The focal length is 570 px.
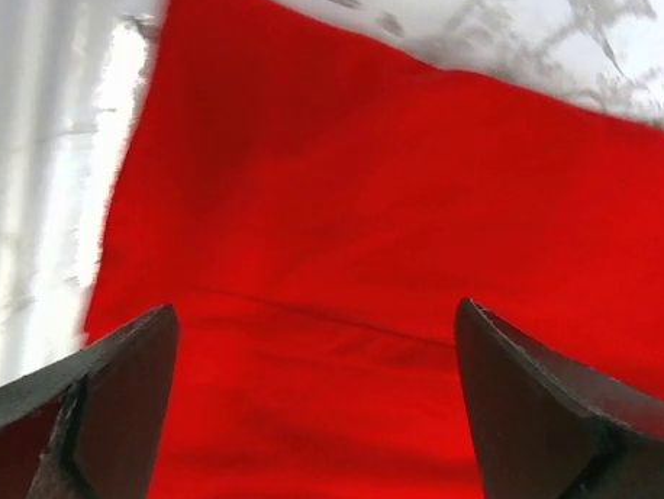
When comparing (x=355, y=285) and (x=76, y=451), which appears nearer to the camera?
(x=76, y=451)

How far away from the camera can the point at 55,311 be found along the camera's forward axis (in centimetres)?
21.1

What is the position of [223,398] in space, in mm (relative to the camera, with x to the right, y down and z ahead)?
(-45, 61, 234)

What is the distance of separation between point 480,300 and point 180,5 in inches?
6.23

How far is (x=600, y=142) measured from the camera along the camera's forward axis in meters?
0.218

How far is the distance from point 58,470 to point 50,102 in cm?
14.1

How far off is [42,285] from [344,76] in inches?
5.25

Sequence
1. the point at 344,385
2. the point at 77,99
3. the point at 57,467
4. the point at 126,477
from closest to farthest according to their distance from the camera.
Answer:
the point at 57,467, the point at 126,477, the point at 77,99, the point at 344,385

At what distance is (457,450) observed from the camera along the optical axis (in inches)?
10.33

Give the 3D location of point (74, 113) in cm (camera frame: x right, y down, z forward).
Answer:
(-8.6, -4.5, 18.7)

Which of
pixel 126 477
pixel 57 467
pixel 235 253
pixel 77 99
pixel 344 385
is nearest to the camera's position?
pixel 57 467

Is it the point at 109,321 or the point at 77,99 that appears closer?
the point at 77,99

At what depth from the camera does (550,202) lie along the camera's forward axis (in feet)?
0.733

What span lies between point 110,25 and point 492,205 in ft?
0.489

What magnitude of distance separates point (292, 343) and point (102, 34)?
0.132m

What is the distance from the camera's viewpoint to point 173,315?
14.3cm

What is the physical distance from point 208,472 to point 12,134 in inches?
6.15

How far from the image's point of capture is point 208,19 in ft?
0.596

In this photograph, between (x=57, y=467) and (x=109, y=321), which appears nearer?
(x=57, y=467)

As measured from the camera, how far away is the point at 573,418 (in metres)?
0.081

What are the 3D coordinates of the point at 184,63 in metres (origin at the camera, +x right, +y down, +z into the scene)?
(-0.049, -0.061, 0.186)

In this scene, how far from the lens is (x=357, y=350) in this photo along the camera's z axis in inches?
9.29

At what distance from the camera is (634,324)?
251 mm
